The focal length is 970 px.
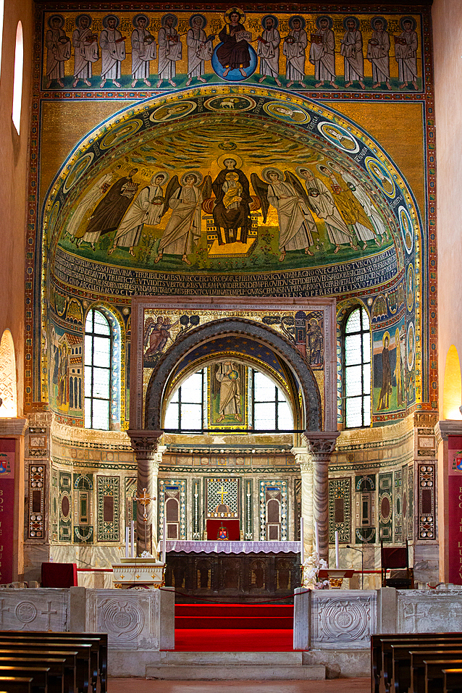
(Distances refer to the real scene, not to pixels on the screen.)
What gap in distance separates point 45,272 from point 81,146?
10.2 feet

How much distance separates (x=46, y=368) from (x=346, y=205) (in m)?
9.39

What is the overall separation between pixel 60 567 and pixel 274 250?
11.9m

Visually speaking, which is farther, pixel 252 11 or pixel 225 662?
pixel 252 11

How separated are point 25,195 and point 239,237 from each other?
7649mm

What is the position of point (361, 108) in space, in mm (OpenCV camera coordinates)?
(3139, -5704, 23286)

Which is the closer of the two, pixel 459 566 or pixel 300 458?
pixel 459 566

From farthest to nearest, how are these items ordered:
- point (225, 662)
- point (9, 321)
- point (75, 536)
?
point (75, 536) → point (9, 321) → point (225, 662)

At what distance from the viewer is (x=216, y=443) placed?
29351mm

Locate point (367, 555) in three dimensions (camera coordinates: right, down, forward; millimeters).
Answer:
(3651, 5579, 25972)

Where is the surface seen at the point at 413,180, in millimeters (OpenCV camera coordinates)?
(4315, -3929, 22979)

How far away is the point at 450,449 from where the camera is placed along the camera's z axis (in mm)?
21355

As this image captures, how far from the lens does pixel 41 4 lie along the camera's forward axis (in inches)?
917

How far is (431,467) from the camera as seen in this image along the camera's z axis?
22122 millimetres

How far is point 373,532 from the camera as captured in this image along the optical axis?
85.4 ft

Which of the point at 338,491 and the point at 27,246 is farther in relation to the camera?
the point at 338,491

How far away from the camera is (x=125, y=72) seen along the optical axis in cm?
2315

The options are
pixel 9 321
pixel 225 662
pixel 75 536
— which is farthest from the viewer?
pixel 75 536

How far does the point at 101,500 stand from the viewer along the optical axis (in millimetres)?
26679

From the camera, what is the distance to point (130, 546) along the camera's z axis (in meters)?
21.2

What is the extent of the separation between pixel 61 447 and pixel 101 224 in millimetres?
6227

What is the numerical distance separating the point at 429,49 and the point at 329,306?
7068 mm

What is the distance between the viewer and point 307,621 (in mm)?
16295
